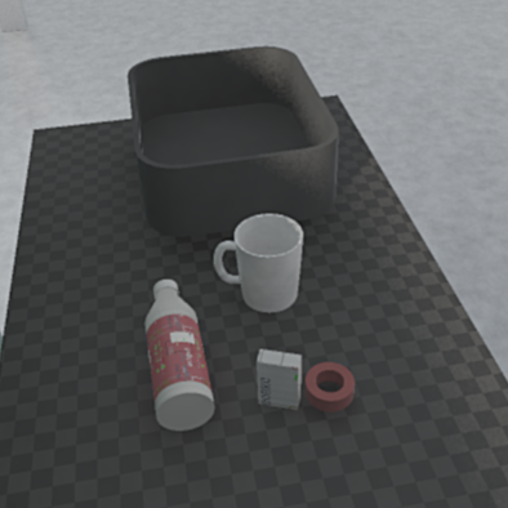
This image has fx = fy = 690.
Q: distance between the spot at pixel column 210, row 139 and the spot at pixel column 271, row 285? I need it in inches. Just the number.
16.9
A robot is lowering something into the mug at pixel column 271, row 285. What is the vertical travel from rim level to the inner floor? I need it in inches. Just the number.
3.8
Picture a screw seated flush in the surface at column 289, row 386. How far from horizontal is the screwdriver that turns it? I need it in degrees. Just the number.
0
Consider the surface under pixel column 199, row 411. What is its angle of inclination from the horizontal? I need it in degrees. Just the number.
90
